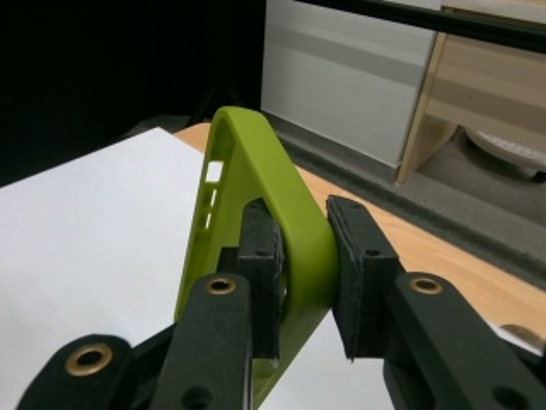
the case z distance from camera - 0.3 feet.
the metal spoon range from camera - Metal spoon not found.
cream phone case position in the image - Not in the image.
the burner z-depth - Not found.
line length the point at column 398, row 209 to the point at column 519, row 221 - 1.5 feet.
